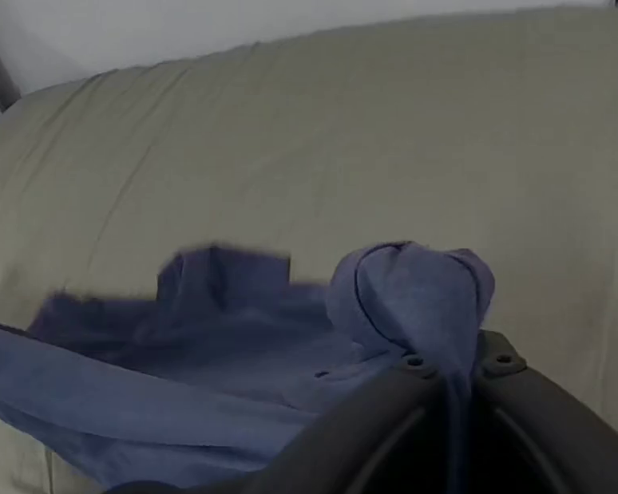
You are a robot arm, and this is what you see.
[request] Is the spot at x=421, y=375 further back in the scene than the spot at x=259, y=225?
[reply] no
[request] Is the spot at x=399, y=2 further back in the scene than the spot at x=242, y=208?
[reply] yes
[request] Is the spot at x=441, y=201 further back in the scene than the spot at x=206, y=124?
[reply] no
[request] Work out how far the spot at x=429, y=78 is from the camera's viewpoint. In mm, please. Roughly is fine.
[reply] 599 millimetres
